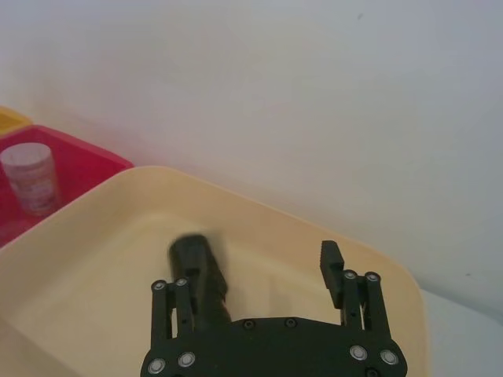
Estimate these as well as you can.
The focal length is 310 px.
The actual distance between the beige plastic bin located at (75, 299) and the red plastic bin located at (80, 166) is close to 18.6cm.
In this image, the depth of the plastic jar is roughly 34.3cm.
